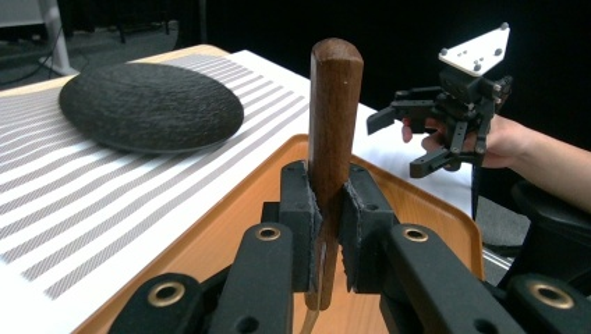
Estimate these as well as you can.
The distance from the camera to point x=463, y=301 comes out to 0.052 meters.
The wooden tray at x=418, y=202 sits 0.394 meters from the camera.
From the viewpoint of this photo, point x=449, y=221 is 0.382 meters away.
Measured in 3D, the distance from the wooden tray at x=418, y=202 to point x=108, y=224 is 0.350 meters.
Weighing point x=457, y=61 against point x=565, y=54 for camera distance, the nearer is point x=457, y=61.
Point x=108, y=224 sits 0.257 meters from the camera.
The depth of point x=243, y=191 is 0.322 meters.
